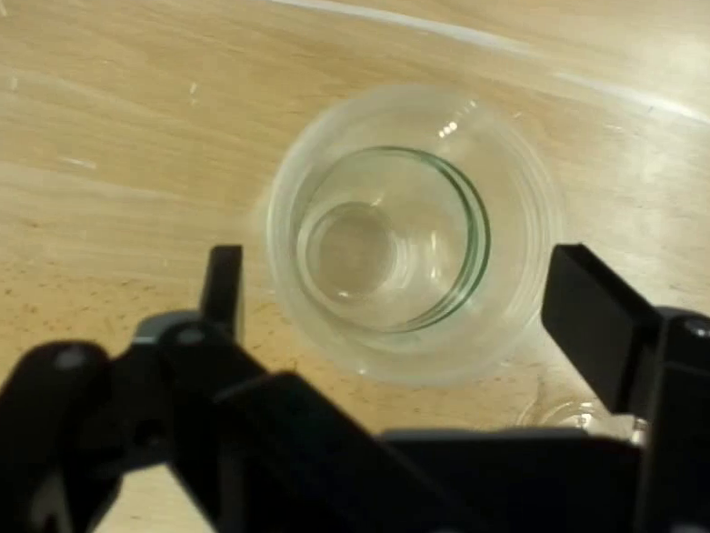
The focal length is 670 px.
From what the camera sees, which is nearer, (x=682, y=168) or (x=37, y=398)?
(x=37, y=398)

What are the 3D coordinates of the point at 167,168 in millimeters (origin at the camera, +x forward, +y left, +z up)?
(305, 88, 46)

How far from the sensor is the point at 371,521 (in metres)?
0.071

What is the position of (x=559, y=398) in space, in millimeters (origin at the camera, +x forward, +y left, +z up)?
(362, -106, -69)

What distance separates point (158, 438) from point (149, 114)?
0.221 meters

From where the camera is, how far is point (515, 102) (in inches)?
13.41

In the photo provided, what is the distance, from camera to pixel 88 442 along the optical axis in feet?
0.331

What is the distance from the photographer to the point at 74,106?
0.962 ft

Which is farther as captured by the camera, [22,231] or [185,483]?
[22,231]

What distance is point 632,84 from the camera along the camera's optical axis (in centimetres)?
35.4

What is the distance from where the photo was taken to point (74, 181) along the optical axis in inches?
11.65

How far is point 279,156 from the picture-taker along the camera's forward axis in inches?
12.44

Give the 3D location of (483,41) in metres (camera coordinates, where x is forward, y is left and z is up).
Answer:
(0.334, -0.062, 0.111)

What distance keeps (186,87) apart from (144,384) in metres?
0.223

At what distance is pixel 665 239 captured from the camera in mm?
367

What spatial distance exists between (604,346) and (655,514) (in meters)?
0.073

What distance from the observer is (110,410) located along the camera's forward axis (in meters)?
0.107

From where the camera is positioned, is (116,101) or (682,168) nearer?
(116,101)

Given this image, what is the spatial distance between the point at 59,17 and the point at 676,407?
29.2cm

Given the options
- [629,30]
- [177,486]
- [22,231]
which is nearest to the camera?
[22,231]

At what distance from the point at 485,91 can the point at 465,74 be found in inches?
0.52

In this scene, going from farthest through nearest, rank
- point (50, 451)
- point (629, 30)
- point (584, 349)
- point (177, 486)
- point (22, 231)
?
point (629, 30) > point (177, 486) > point (22, 231) > point (584, 349) > point (50, 451)

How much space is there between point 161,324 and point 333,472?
54 millimetres
